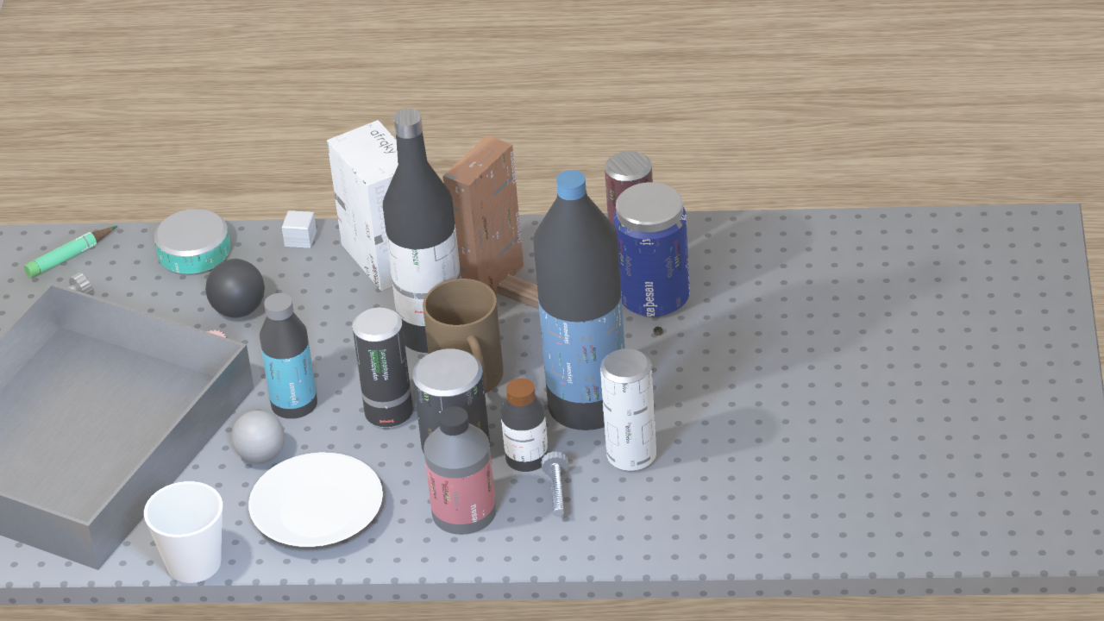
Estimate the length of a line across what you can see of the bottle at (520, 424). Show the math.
True size ~ 4.5 cm
Opposite edges: (502, 427), (545, 422)
Size in the image = sqrt((545 - 502)**2 + (427 - 422)**2) = 43 px
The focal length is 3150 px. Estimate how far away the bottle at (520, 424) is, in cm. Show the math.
Depth = focal length * true size / size in the image = 3150 * 4.5 / 43 = 329.7 cm
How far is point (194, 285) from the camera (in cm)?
362.4
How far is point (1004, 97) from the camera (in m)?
4.91
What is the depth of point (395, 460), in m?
3.38
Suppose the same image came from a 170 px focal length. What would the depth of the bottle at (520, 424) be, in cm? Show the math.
Depth = focal length * true size / size in the image = 170 * 4.5 / 43 = 17.8 cm
